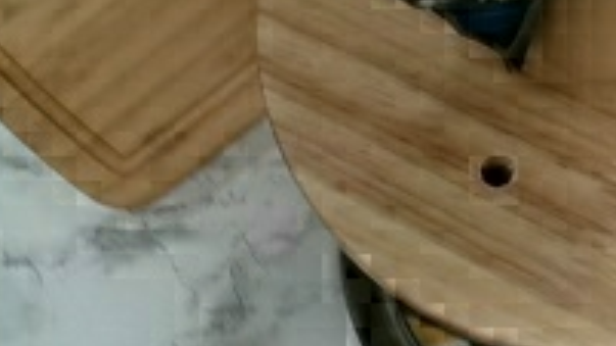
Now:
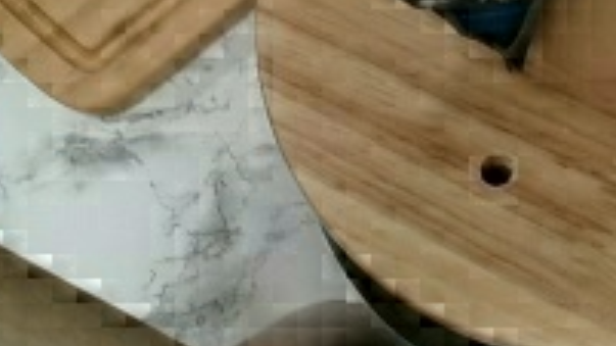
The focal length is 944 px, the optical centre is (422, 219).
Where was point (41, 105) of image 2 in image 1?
[73, 200]
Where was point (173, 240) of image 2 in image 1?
[193, 317]
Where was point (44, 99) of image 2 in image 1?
[77, 195]
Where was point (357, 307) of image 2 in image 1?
out of view
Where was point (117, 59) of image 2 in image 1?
[148, 164]
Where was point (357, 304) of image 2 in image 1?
out of view
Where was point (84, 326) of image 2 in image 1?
out of view
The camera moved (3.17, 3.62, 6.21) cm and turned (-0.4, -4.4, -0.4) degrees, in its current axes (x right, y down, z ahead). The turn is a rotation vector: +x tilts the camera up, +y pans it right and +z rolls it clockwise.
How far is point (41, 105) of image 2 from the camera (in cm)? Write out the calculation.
In image 1: (73, 200)
Lens distortion: small
Without the rotation = (73, 200) rotated by (0.4, 4.4, 0.4) degrees = (153, 192)
Disparity in x = 153 - 41 = 112 px
Pixels from centre = 153 - 422 = -269 px
Depth = (focal length * move right - pixels from centre * move ahead) / disparity = (944 * 3.17 - (-269) * 6.21) / 112 = (2992.48 - (-1670.49)) / 112 = 4662.97 / 112 = 41.6 cm
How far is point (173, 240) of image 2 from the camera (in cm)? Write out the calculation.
In image 1: (193, 317)
Lens distortion: small
Without the rotation = (193, 317) rotated by (0.4, 4.4, 0.4) degrees = (268, 308)
Disparity in x = 268 - 173 = 95 px
Pixels from centre = 268 - 422 = -154 px
Depth = (focal length * move right - pixels from centre * move ahead) / disparity = (944 * 3.17 - (-154) * 6.21) / 95 = (2992.48 - (-956.34)) / 95 = 3948.82 / 95 = 41.6 cm
